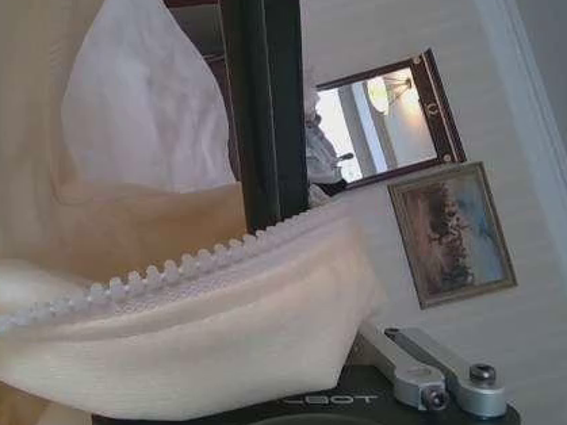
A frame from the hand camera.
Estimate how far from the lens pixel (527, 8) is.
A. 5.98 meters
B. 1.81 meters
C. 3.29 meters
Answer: C
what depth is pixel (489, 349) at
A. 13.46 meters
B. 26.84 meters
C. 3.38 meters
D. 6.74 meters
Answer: C
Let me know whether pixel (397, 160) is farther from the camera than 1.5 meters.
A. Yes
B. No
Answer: A
